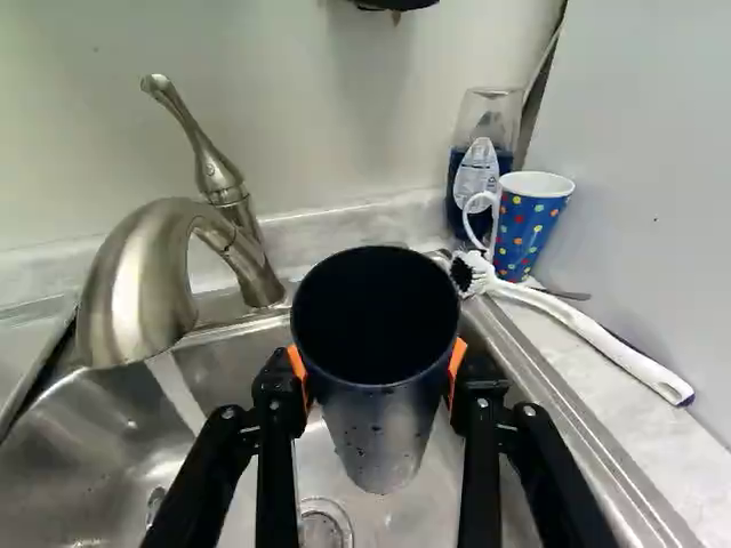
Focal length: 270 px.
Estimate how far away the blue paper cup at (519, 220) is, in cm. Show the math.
True size ≈ 7.2 cm
Edge pixels: (499, 209), (548, 236)
Size in the image = √((548 - 499)² + (236 - 209)²) = 56 px
Distance = focal length · true size / size in the image = 270 · 7.2 / 56 = 34.7 cm
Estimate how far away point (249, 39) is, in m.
0.30
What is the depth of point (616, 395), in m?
0.28
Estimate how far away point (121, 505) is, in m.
0.35
